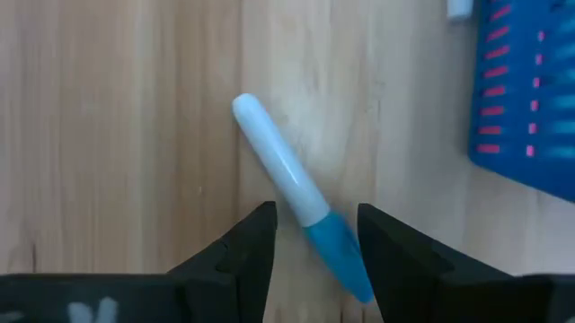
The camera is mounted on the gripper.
From the hand camera, give the blue-capped marker at [296, 194]'s vertical offset from the gripper centerline. Report lengths in centimeters.
Answer:
0.9 cm up
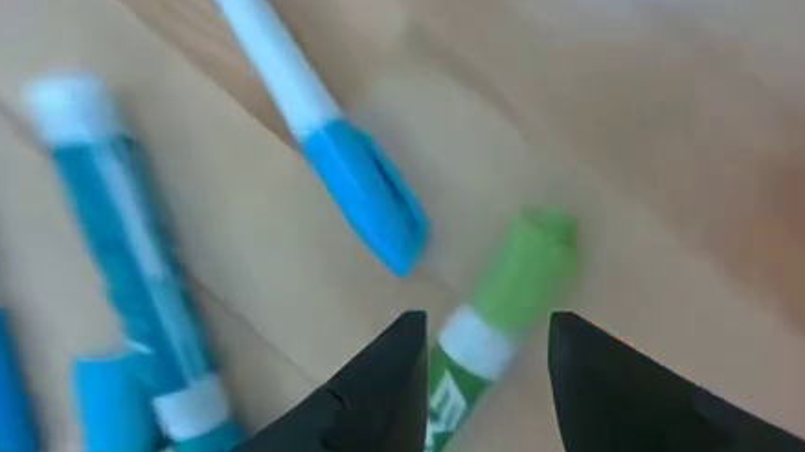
From the hand camera, give the blue-capped marker at [324, 153]'s vertical offset from the gripper centerline.
A. 2.5 cm down
B. 2.5 cm up
Answer:
B.
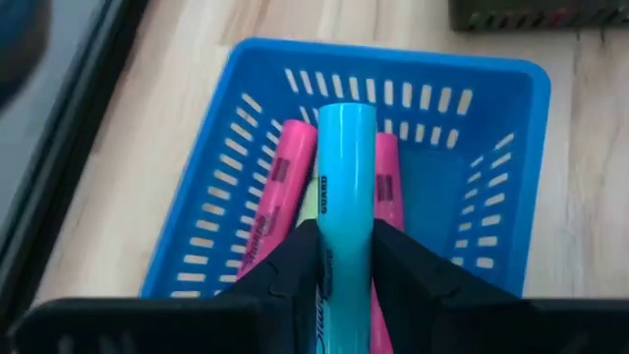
From the hand camera, give the cyan marker at [343, 197]'s vertical offset from the gripper centerline.
A. 2.0 cm down
B. 2.0 cm up
Answer:
B.
